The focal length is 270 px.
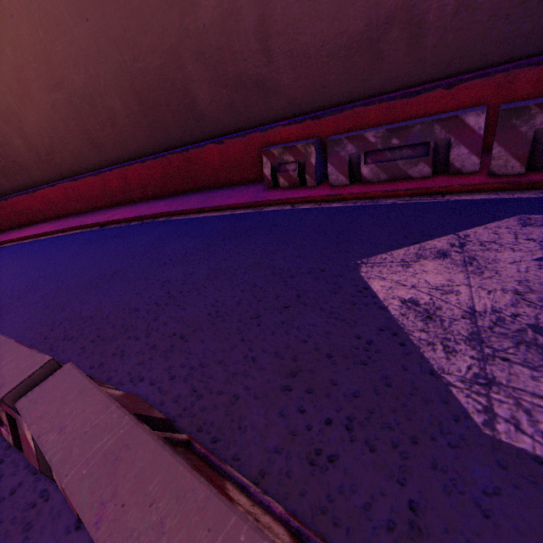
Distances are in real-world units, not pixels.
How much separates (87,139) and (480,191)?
1157 centimetres

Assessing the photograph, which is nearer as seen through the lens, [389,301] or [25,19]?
[389,301]

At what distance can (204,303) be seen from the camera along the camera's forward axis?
3.45 meters

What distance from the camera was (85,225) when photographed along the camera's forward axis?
8.84 m

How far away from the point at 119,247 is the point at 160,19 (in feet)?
19.0

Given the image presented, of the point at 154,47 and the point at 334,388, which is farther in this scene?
the point at 154,47

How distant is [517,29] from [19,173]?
15.7 m

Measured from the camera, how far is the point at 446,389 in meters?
1.84

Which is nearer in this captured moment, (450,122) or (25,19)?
(450,122)

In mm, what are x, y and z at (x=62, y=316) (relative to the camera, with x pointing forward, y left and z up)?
(4156, 3202, -682)

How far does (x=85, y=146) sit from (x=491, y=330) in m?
12.3

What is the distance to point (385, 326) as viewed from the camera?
2.41 meters

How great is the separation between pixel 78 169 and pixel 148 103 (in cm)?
437

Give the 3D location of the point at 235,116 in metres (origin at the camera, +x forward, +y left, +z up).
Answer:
(7.44, 0.99, 4.24)

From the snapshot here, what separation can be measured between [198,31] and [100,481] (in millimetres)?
8747

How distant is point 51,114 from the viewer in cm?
933

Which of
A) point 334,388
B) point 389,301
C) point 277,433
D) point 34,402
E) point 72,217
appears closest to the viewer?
point 34,402

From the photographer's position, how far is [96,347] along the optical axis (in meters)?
3.25

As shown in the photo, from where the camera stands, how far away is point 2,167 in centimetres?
1094

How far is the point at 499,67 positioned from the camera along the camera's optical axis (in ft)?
14.8

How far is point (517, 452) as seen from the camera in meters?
1.47

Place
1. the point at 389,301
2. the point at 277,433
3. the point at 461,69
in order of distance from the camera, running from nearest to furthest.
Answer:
the point at 277,433
the point at 389,301
the point at 461,69

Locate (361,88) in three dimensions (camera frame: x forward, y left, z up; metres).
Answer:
(5.88, -1.94, 3.96)
